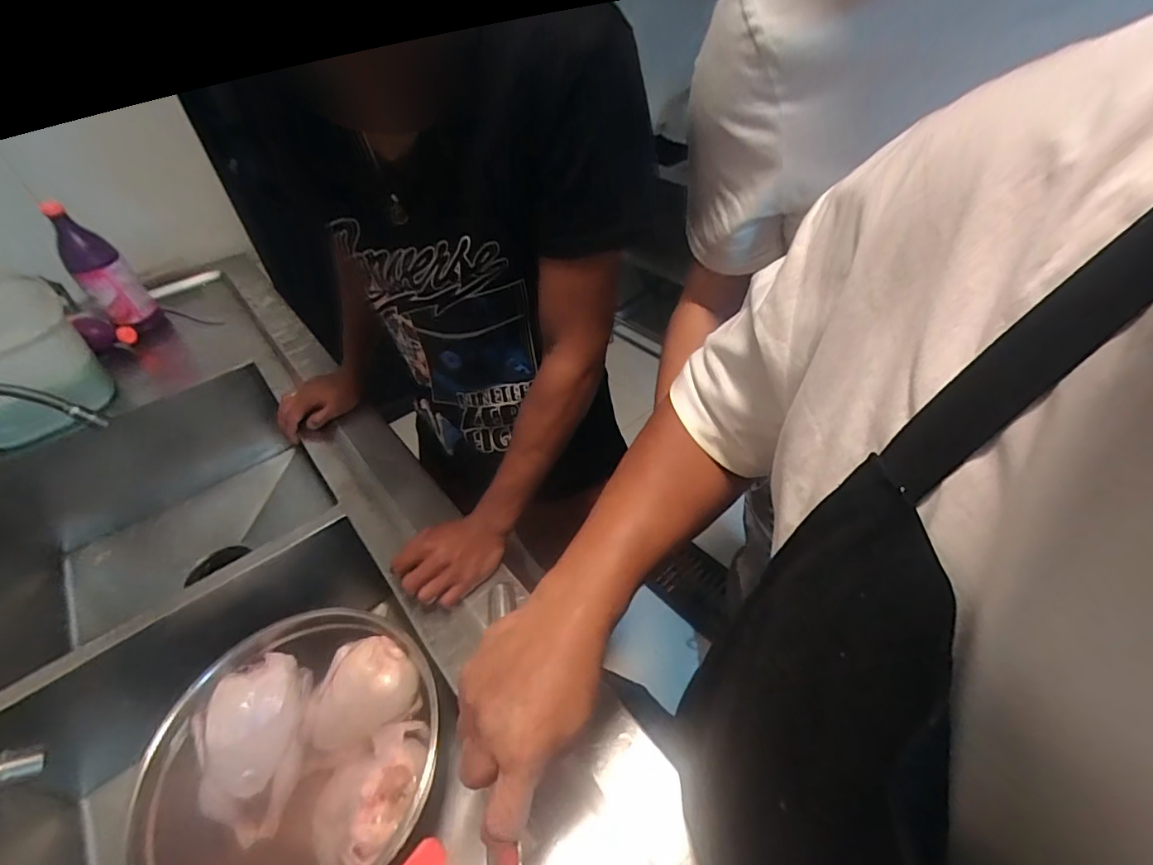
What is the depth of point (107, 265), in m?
0.935
